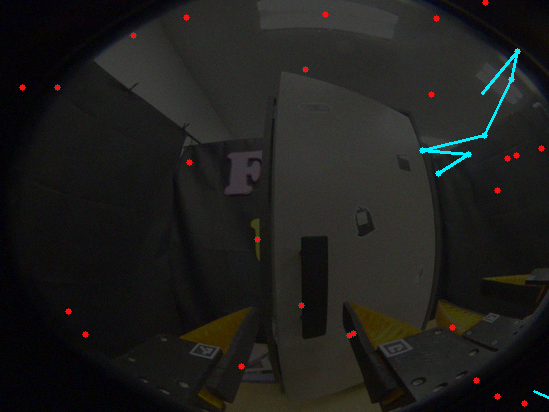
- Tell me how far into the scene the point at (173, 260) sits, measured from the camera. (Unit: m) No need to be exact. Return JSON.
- {"answer_m": 1.0}
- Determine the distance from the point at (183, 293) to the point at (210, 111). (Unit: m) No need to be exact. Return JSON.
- {"answer_m": 2.8}
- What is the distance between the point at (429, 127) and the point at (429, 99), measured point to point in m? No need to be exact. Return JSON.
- {"answer_m": 0.8}
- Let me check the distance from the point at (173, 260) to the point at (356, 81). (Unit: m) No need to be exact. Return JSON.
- {"answer_m": 2.8}
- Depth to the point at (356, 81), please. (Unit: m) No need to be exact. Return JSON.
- {"answer_m": 1.7}
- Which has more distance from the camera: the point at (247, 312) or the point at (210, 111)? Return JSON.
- {"answer": "point at (210, 111)"}
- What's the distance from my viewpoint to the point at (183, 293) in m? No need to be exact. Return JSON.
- {"answer_m": 0.9}
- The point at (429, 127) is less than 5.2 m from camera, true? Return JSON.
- {"answer": true}
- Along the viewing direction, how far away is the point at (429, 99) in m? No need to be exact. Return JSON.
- {"answer_m": 1.5}
